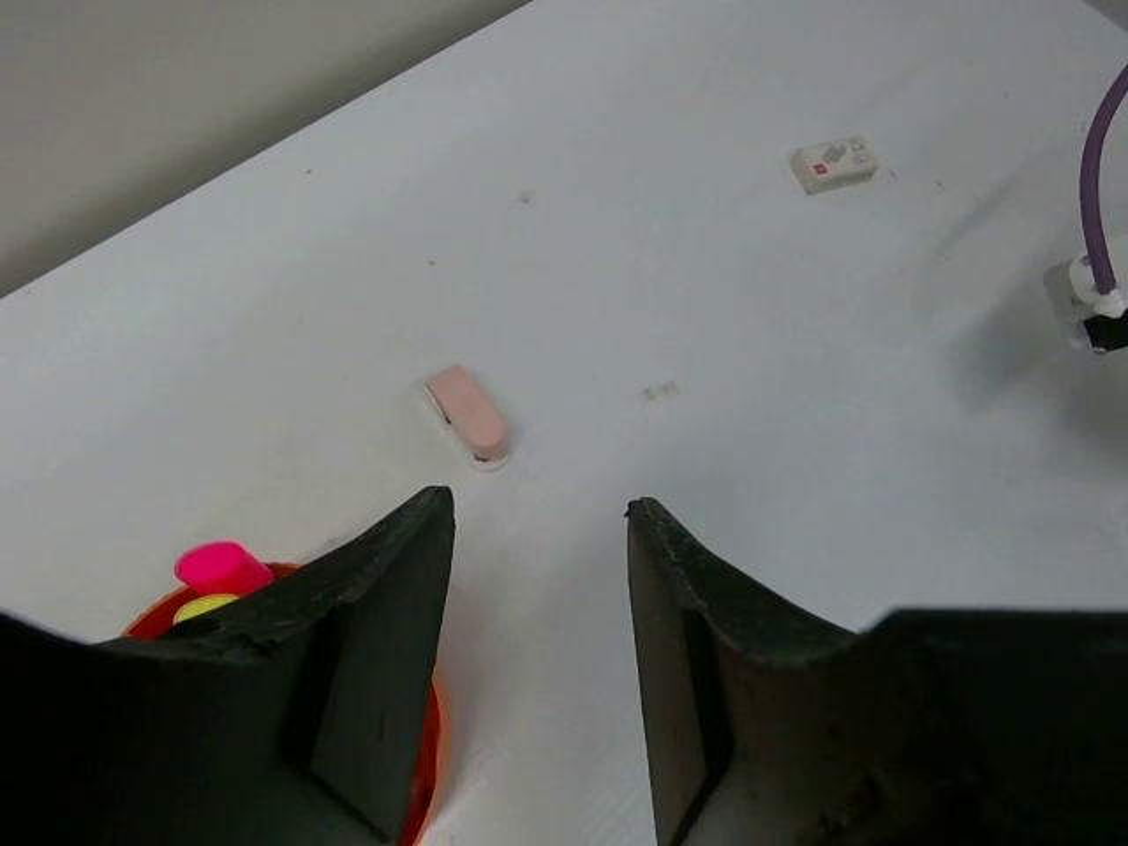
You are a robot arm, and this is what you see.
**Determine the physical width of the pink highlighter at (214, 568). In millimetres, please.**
Approximately 19 millimetres.

